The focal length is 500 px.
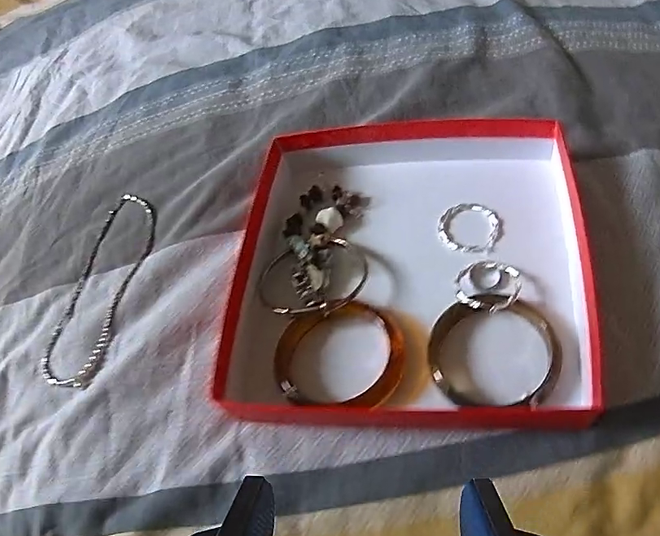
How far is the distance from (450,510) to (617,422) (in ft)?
0.34

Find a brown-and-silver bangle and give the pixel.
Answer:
(492, 354)

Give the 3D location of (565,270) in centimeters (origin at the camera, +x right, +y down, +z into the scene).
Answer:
(14.4, -0.3, 28.6)

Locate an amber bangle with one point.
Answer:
(348,356)

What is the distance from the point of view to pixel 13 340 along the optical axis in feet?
1.16

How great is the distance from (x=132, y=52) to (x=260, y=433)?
56.1 cm

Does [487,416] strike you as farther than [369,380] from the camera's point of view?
No

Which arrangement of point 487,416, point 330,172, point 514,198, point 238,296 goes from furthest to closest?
point 330,172 > point 514,198 > point 238,296 > point 487,416

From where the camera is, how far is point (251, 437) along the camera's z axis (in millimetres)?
271

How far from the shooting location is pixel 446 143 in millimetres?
342

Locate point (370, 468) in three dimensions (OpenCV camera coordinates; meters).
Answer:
(0.021, 0.105, 0.247)

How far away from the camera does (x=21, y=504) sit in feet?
0.89

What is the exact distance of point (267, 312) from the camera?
0.31 metres

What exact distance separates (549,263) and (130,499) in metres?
0.29

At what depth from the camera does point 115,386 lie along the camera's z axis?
30.6cm

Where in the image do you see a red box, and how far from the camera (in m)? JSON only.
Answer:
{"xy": [581, 264], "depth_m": 0.256}

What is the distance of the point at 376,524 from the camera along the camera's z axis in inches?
9.04

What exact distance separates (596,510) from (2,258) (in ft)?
1.71

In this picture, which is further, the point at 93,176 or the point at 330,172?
the point at 93,176

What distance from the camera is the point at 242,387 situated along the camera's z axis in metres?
0.28

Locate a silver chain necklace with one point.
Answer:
(104, 295)
